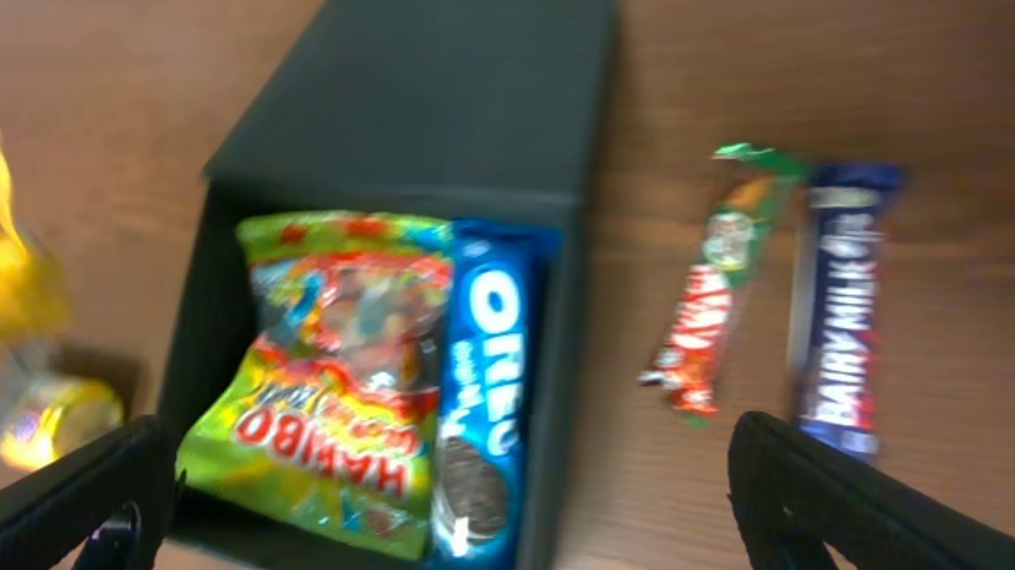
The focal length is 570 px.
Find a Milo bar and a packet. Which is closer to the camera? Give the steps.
Milo bar: at (684, 369), depth ≈ 26.9 cm
Packet: at (306, 447), depth ≈ 31.4 cm
Comparison: 26.9 < 31.4
Closer to the camera: Milo bar
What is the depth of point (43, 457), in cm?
34.5
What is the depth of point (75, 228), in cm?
44.1
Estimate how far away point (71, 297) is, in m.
0.428
